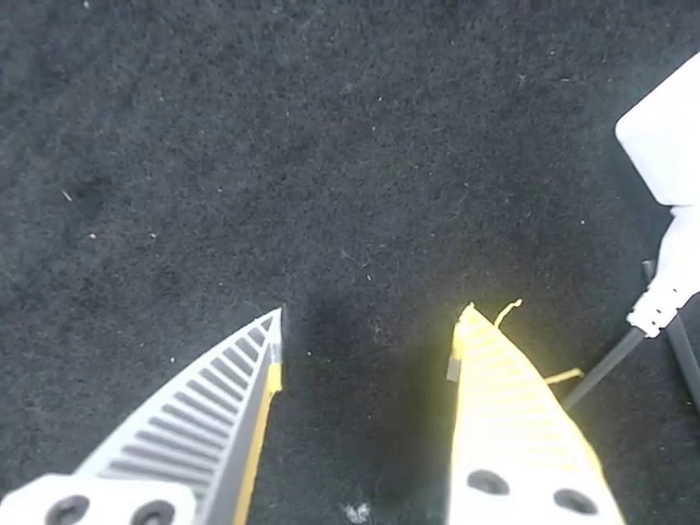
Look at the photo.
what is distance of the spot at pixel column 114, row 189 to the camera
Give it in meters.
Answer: 0.133 meters
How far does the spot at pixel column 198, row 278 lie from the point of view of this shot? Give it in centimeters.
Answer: 13.7 centimeters
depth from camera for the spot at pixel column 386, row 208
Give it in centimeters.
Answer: 14.0 centimeters
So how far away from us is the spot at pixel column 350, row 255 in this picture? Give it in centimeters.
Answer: 14.0 centimeters
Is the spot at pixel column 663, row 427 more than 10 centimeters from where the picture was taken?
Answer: yes
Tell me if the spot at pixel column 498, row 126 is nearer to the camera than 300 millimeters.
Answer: yes
